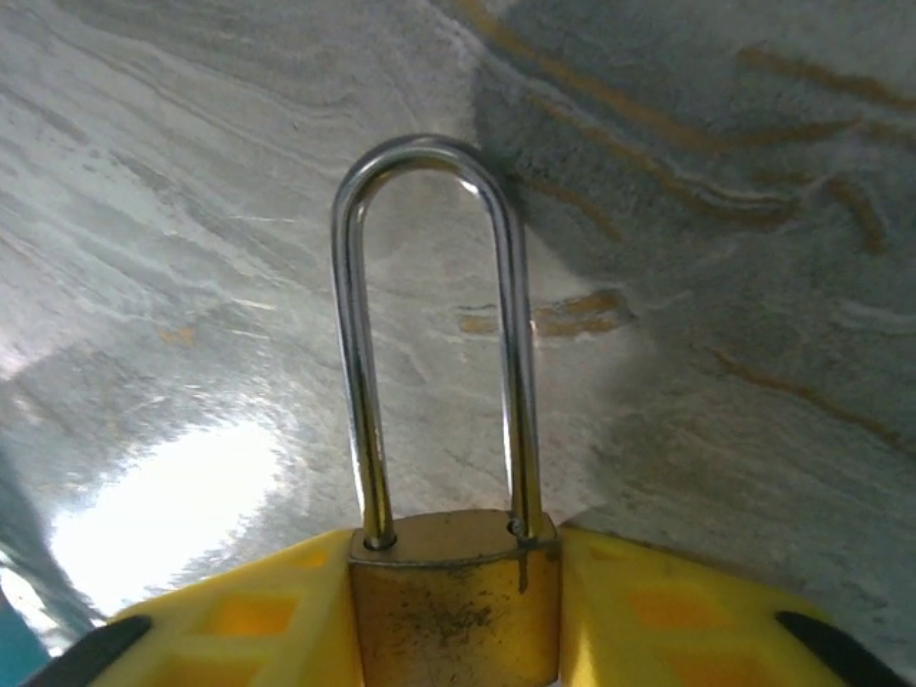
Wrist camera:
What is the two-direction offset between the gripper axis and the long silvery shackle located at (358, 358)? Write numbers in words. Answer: One centimetre left and four centimetres up
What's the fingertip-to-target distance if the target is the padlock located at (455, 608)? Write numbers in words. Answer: Two centimetres
